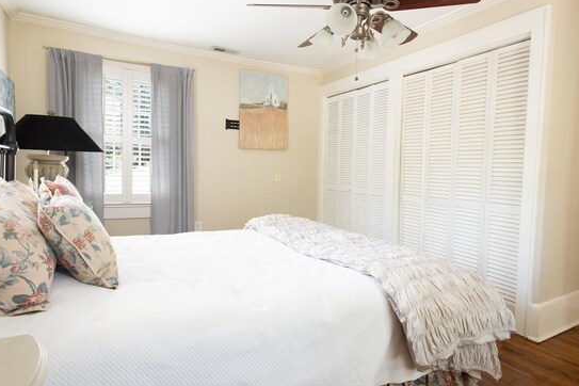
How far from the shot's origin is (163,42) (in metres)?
3.72

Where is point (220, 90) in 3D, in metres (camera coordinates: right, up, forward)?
(-0.81, 1.21, 4.11)

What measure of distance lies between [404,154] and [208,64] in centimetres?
243

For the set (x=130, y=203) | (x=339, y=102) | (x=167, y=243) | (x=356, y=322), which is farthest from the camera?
(x=339, y=102)

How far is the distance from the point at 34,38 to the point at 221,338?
3.55 metres

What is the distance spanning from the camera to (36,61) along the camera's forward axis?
3.28m

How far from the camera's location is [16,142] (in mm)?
2311

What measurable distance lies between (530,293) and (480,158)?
41.7 inches

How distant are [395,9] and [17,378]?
2123 millimetres

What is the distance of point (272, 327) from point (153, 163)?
3.01m

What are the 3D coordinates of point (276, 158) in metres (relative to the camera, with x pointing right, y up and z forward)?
(-0.16, 0.45, 4.52)

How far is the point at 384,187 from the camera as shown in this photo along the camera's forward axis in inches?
145

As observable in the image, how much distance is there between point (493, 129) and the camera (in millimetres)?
2670

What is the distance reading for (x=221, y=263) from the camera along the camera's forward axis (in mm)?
1784

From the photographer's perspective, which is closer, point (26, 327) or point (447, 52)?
point (26, 327)

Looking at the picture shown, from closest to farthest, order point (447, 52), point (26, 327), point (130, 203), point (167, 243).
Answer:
point (26, 327) → point (167, 243) → point (447, 52) → point (130, 203)

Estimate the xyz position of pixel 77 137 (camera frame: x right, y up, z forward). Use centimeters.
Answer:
(-162, 43, 269)

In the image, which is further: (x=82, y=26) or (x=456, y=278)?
(x=82, y=26)

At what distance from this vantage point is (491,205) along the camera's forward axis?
2692 mm

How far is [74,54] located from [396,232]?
11.8 ft

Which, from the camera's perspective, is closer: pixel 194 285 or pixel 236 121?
pixel 194 285

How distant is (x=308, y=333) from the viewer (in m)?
1.26

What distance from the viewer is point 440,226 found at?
10.2ft
